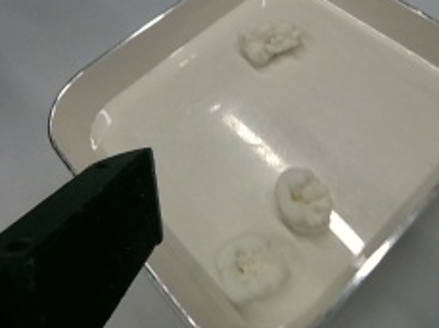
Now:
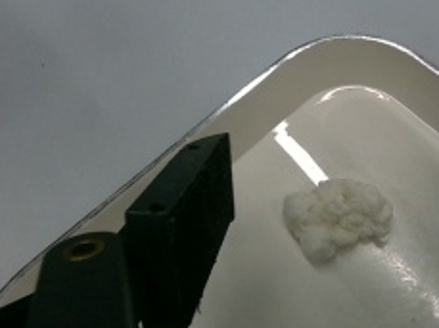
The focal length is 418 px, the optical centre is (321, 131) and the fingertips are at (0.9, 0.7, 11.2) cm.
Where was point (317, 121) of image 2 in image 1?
[260, 3]
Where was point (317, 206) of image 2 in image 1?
[256, 31]
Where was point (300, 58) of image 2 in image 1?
out of view
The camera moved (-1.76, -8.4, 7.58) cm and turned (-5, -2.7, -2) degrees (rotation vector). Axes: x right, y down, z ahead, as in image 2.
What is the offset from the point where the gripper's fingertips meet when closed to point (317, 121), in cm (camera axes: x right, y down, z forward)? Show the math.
In image 1: (260, 3)
Lens distortion: small
Corrected for the turn = (260, 3) rotated by (5, 2.7, 2) degrees = (284, -39)
Shift in y = -39 - 121 = -160 px
Pixels from centre = -39 - 131 = -170 px
Depth = (focal length * move down - pixels from centre * move ahead) / shift = (418 * (-8.4) - (-170) * 7.58) / (-160) = (-3511.2 - (-1288.6)) / (-160) = -2222.6 / (-160) = 13.9 cm
Right of the camera = (x - centre x) * depth / focal length = (317 - 321) * 13.9 / 418 = -0.1 cm
Down from the camera = (y - centre y) * depth / focal length = (121 - 131) * 13.9 / 418 = -0.3 cm
From the fingertips = (right, down, depth) - fingertips = (-0.1, -0.3, 13.9) - (0.9, 0.7, 11.2) = (-1.0, -1.0, 2.7) cm
Between the fingers? no
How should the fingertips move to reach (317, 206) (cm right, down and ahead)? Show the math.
In image 1: (256, 31)
Lens distortion: small
Corrected for the turn = (256, 31) rotated by (5, 2.7, 2) degrees = (279, -10)
Shift in y = -10 - 206 = -216 px
Pixels from centre = -10 - 131 = -141 px
Depth = (focal length * move down - pixels from centre * move ahead) / shift = (418 * (-8.4) - (-141) * 7.58) / (-216) = (-3511.2 - (-1068.78)) / (-216) = -2442.42 / (-216) = 11.3 cm
Right of the camera = (x - centre x) * depth / focal length = (317 - 321) * 11.3 / 418 = -0.1 cm
Down from the camera = (y - centre y) * depth / focal length = (206 - 131) * 11.3 / 418 = 2.0 cm
From the fingertips = (right, down, depth) - fingertips = (-0.1, 2.0, 11.3) - (0.9, 0.7, 11.2) = (-1.0, 1.3, 0.1) cm
Between the fingers? maybe
